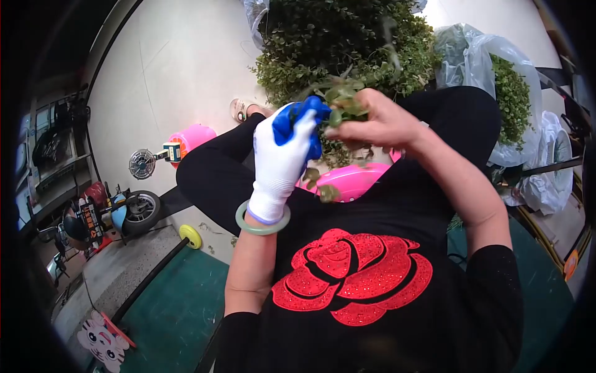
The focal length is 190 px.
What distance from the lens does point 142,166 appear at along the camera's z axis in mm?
483

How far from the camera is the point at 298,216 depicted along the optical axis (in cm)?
40.3

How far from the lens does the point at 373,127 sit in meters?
0.197

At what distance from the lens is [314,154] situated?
0.220m

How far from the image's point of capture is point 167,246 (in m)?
1.030

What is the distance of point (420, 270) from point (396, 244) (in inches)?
2.19

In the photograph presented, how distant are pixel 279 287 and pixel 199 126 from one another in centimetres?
84.7

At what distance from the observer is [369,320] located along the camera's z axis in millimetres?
156

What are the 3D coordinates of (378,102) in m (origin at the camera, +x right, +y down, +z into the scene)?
(0.078, -0.089, 0.190)

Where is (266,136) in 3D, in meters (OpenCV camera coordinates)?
(-0.044, -0.049, 0.196)

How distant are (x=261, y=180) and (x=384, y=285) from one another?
7.12 inches

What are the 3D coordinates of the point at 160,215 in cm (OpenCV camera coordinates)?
(-106.9, 23.7, 105.5)

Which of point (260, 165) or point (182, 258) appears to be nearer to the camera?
point (260, 165)

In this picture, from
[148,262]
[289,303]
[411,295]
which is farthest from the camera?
[148,262]

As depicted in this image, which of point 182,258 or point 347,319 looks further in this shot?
point 182,258

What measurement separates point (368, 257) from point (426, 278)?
7.8 centimetres

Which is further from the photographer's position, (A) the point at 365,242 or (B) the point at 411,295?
(A) the point at 365,242

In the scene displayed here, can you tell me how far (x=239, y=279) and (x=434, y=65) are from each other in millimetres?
887

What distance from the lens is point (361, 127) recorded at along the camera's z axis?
20.0 cm

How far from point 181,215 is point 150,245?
33.4cm

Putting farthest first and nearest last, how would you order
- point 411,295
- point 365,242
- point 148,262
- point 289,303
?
point 148,262 → point 365,242 → point 289,303 → point 411,295

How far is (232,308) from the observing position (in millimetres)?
223

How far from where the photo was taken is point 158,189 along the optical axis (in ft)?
3.470
